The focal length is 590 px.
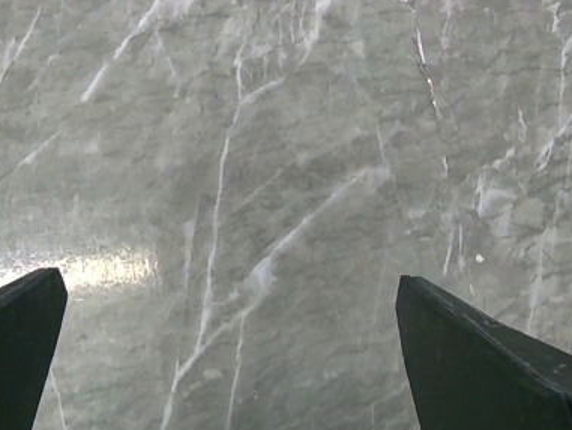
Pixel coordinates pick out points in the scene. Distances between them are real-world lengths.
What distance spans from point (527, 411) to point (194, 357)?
22.6cm

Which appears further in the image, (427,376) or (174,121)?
(174,121)

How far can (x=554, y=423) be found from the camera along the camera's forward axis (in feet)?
0.243

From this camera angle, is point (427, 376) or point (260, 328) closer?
point (427, 376)

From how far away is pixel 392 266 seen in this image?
1.043 feet

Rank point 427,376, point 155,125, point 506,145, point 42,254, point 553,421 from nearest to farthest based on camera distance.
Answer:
point 553,421 < point 427,376 < point 42,254 < point 155,125 < point 506,145

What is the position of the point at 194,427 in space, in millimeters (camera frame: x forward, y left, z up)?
(283, 45, -103)

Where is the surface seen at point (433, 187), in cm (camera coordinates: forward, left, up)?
(33.2, -8.1, 1.5)

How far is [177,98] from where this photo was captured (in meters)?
0.312

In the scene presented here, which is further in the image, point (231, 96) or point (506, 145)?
point (506, 145)

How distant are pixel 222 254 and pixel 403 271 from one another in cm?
9.7

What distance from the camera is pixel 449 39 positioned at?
352 mm

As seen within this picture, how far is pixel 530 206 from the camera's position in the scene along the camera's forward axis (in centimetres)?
34.1

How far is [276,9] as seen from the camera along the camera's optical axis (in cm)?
33.4

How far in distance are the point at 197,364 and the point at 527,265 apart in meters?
0.189

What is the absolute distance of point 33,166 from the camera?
11.44 inches

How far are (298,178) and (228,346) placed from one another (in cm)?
9.5

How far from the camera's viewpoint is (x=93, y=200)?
0.963 ft

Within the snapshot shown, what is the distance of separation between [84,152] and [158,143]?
3.8 cm

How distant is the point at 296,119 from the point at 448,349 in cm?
22.6

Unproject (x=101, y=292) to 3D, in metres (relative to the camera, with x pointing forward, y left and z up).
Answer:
(0.286, 0.091, -0.038)

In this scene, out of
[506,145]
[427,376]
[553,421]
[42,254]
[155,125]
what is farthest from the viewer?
[506,145]

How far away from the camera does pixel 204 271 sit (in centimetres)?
29.8
